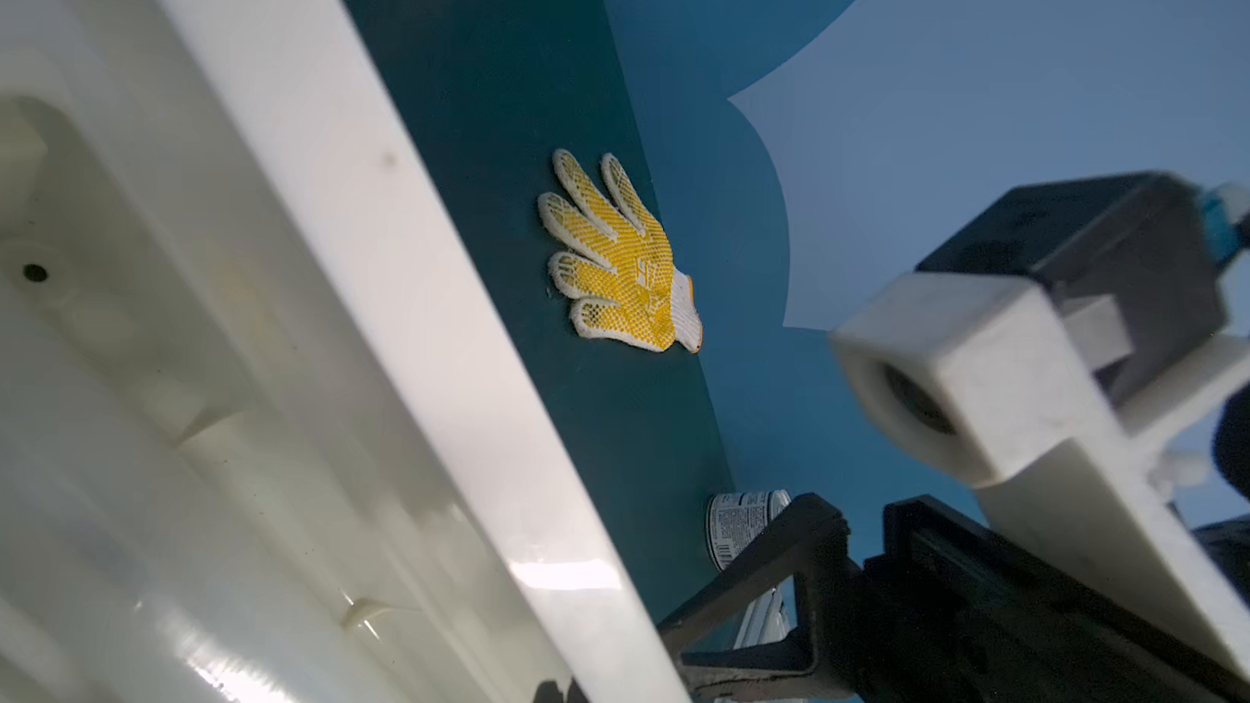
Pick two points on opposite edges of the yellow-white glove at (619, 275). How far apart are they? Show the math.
True span ≈ 15.8 cm
Edges: (563, 150), (653, 350)
Span in pixels = sqrt((653 - 563)^2 + (350 - 150)^2) = 219 px
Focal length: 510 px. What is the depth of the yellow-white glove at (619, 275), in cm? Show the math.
Depth = focal length * true span / span in pixels = 510 * 15.8 / 219 = 36.8 cm
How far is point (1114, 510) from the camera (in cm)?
8.3
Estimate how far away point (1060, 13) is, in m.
0.373
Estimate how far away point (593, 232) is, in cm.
37.3
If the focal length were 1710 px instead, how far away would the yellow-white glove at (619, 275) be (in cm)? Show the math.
Depth = focal length * true span / span in pixels = 1710 * 15.8 / 219 = 123.4 cm
